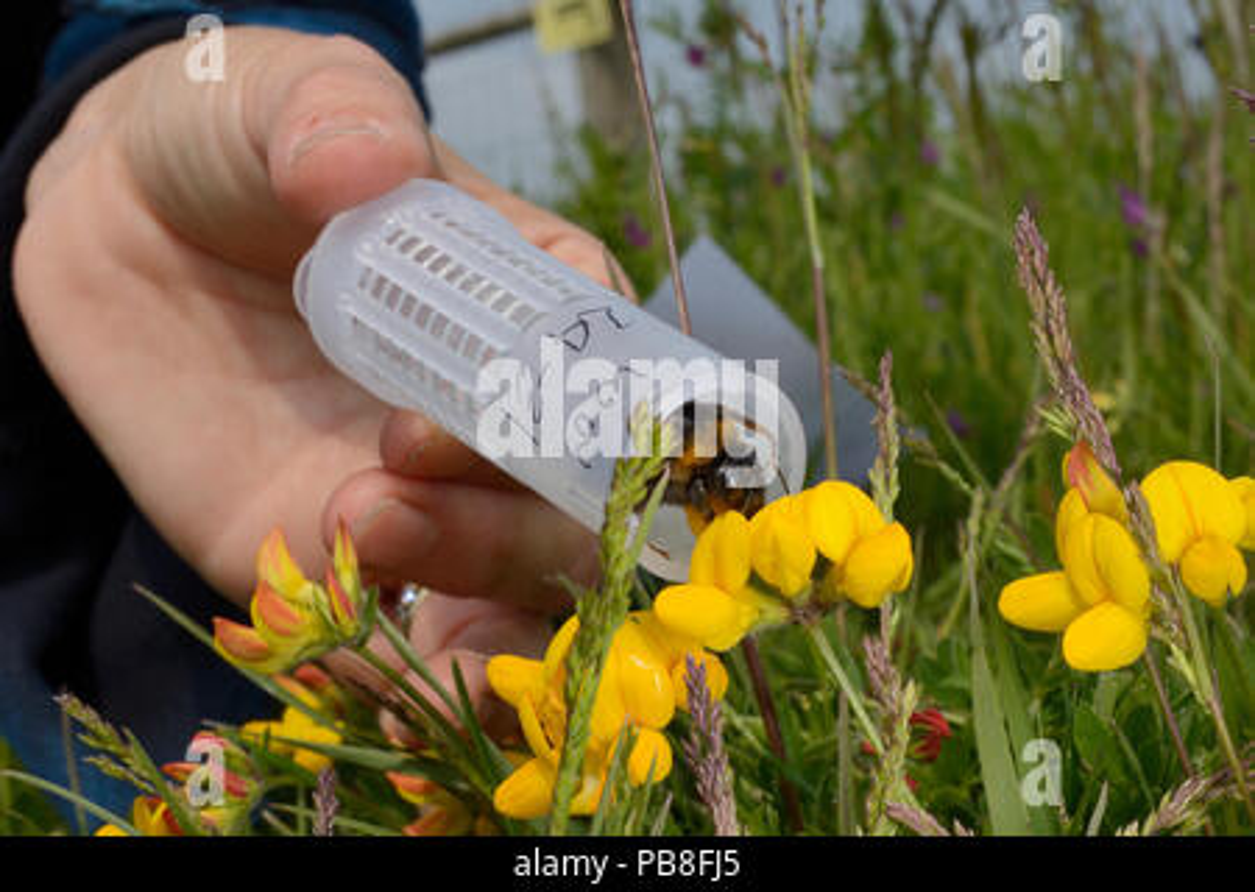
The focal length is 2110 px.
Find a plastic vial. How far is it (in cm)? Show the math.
Location: (531, 358)
Edge pixels: (313, 246), (793, 486)
Size in the image = √((793 − 313)² + (486 − 246)²) = 537 px
Real size ≈ 7.0 cm
Distance = focal length × real size ÷ size in the image = 2110 × 7.0 ÷ 537 = 27.5 cm
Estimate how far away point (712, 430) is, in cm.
25.0
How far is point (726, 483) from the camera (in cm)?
24.7
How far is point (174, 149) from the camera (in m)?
0.390
